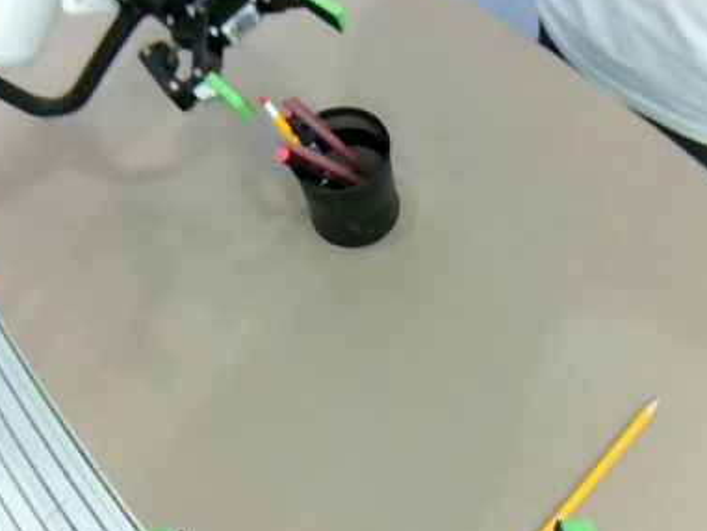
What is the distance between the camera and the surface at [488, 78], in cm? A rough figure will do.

Close to 66 centimetres.

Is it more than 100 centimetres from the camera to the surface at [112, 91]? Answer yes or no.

No

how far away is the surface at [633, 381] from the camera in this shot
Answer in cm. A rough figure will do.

I'd say 52 centimetres.

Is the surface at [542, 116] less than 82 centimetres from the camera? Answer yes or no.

Yes

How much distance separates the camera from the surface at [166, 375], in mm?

Somewhere near 575 millimetres.

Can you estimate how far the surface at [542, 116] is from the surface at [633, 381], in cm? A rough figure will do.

Approximately 27 centimetres.

